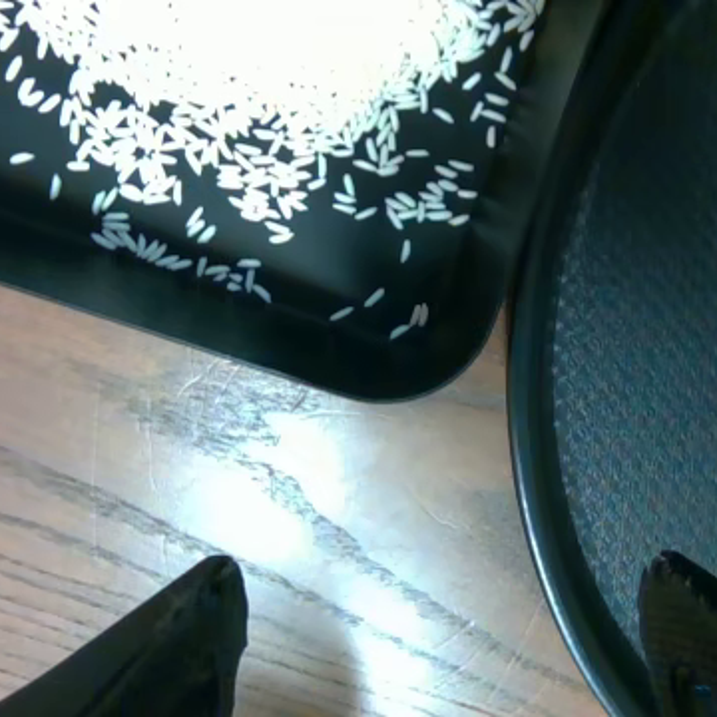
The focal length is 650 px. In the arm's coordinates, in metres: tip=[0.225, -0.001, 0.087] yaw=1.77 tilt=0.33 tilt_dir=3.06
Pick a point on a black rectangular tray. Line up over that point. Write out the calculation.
Black rectangular tray: pixel (383, 375)
Where the gripper would land: (408, 424)
Offset right in the picture ≈ -0.007 m
Offset up in the picture ≈ 0.019 m
Picture right, in the arm's axes = (cos(yaw), sin(yaw)) = (cos(1.77), sin(1.77)) = (-0.198, 0.980)
Picture up, in the arm's axes = (-sin(yaw), cos(yaw)) = (-0.980, -0.198)
Move = offset right × picture right + offset up × picture up = -0.007 × (-0.198, 0.980) + 0.019 × (-0.980, -0.198) = (-0.017, -0.011) m
Target = tip + move = (0.225, -0.001) + (-0.017, -0.011) = (0.208, -0.012) m
Length of the move = √((-0.017)² + (-0.011)²) = 0.02025 m
Lined up already (within 0.02 m)? 0.02025 ≥ 0.02, so no
